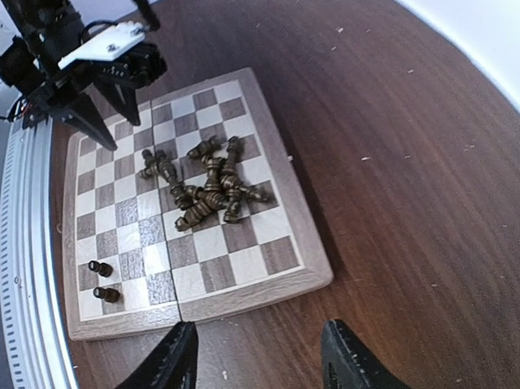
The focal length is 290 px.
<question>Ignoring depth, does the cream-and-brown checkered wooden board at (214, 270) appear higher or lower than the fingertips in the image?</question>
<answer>higher</answer>
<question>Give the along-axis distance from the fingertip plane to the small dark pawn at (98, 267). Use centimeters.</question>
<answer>13.5</answer>
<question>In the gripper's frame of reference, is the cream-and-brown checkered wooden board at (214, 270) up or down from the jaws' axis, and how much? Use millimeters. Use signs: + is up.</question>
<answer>-94</answer>
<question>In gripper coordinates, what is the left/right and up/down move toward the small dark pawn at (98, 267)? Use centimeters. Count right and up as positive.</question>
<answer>(-15.8, -9.6)</answer>
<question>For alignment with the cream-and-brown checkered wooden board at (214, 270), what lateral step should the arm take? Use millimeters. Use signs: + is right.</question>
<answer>-39</answer>
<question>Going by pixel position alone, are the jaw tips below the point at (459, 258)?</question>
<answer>yes</answer>
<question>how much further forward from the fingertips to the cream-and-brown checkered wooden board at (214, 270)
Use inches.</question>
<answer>5.6</answer>
